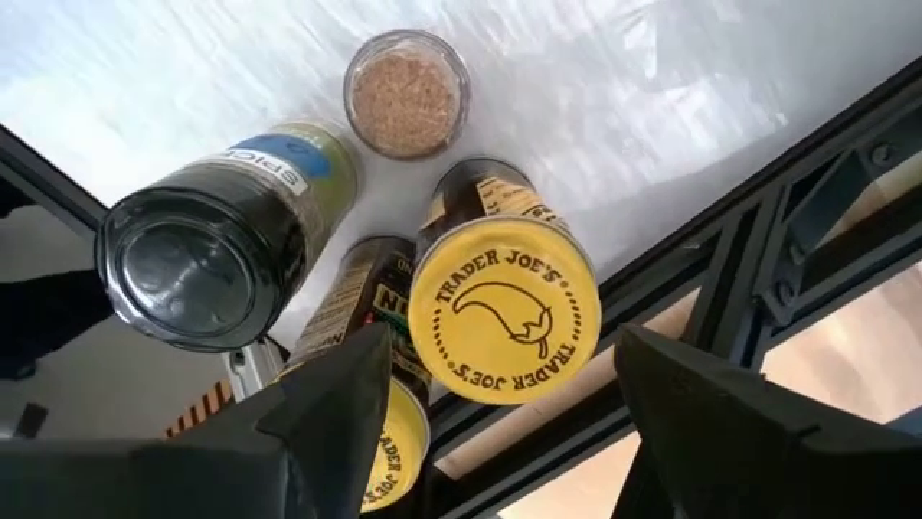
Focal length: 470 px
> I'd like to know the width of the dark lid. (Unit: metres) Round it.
0.04 m
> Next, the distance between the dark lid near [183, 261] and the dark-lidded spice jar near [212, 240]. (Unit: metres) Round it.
0.01 m
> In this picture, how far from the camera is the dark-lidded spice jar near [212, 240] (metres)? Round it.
0.10 m
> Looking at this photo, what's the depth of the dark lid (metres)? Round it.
0.11 m
